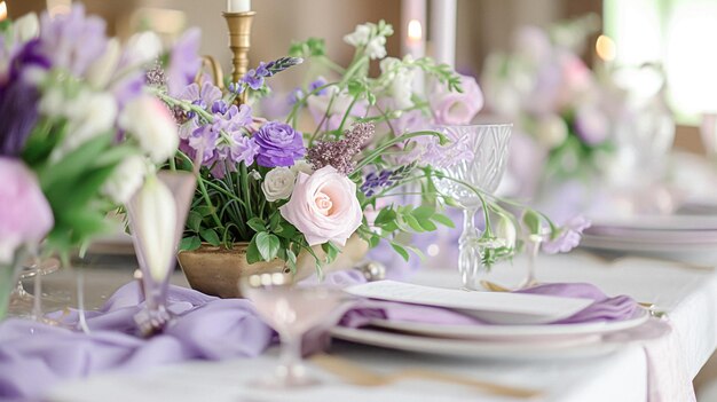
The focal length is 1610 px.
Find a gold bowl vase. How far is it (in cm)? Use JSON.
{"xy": [235, 265], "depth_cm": 161.3}
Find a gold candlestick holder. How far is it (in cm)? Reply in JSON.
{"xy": [239, 41], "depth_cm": 176.7}
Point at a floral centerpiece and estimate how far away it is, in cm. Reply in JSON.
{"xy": [327, 155], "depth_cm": 157.1}
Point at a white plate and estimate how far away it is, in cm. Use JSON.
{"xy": [478, 345], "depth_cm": 133.5}
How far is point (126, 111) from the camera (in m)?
1.288
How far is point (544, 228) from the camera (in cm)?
180.6
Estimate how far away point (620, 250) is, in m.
2.146
